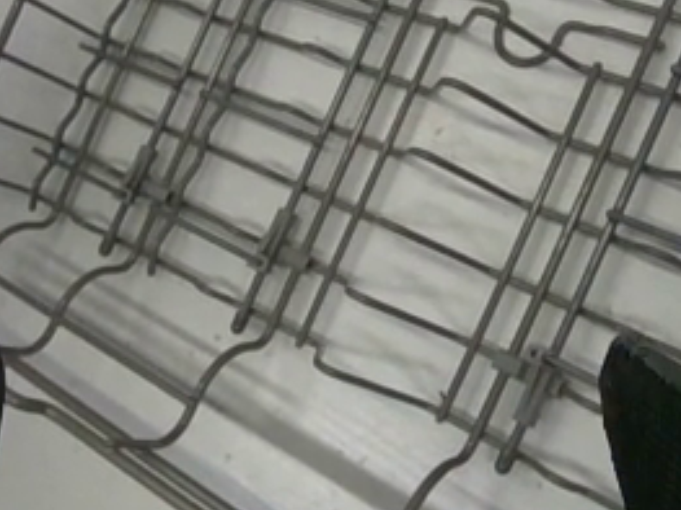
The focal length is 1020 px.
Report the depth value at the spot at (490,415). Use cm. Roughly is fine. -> 39 centimetres
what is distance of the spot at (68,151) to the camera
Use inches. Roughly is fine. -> 20 inches
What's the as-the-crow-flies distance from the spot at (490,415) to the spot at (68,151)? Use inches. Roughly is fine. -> 10 inches
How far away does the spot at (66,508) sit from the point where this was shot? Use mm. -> 481 millimetres
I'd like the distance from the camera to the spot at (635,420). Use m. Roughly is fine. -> 0.13 metres
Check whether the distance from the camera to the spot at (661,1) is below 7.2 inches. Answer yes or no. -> no
